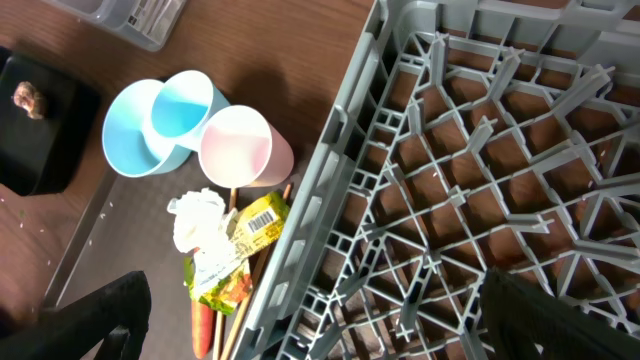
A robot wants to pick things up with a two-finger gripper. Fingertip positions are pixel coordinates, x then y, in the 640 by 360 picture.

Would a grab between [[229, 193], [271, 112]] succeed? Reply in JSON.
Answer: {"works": true}

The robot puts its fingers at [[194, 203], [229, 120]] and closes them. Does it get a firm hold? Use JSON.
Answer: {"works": false, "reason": "finger_hits_object"}

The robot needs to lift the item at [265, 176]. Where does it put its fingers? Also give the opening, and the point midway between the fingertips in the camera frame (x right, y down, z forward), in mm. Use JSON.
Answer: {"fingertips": [[234, 196], [269, 111]], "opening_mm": 90, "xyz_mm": [-63, -24, 317]}

